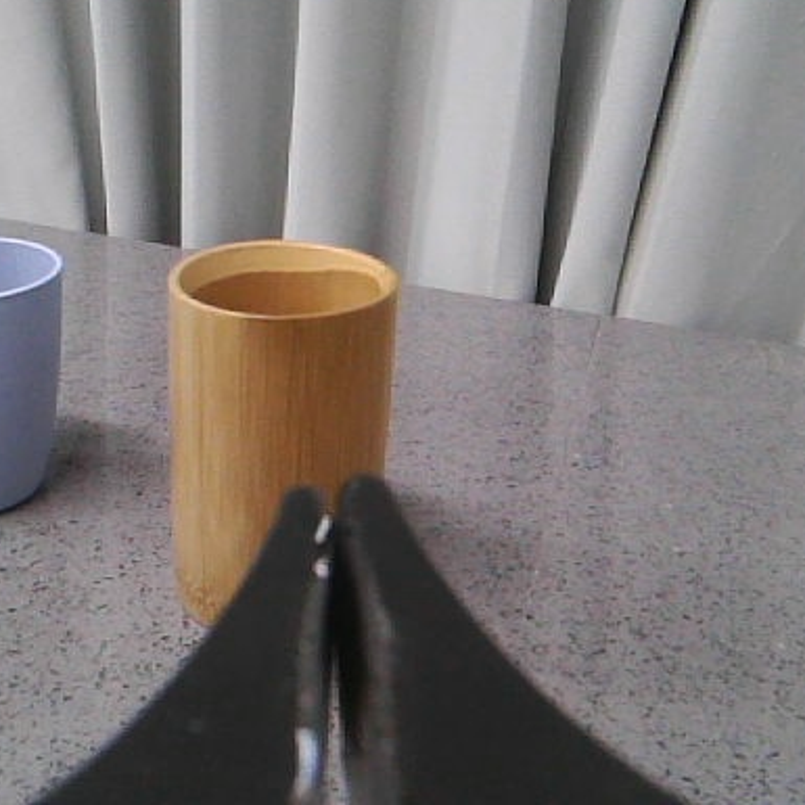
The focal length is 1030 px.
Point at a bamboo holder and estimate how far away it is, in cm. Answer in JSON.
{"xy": [281, 325], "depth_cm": 33.0}
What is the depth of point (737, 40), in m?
0.612
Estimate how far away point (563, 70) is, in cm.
68.0
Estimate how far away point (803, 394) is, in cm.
59.7
